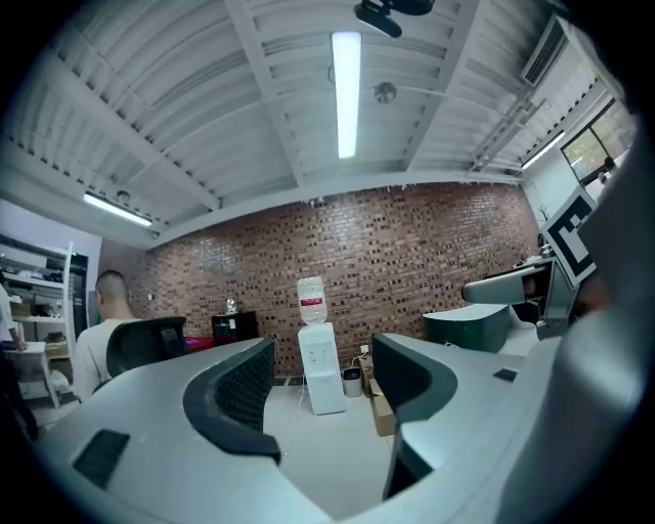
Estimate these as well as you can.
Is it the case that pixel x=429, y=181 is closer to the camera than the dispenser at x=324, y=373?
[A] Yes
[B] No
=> [B]
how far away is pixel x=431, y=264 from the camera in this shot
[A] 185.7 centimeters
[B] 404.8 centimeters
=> [A]
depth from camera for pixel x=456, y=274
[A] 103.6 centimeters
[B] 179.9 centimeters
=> [B]
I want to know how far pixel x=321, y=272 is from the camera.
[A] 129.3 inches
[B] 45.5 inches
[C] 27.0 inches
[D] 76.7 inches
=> [D]
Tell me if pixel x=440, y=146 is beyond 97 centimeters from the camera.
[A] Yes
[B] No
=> [A]
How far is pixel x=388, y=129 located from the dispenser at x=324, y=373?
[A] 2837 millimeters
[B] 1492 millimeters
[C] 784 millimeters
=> [A]
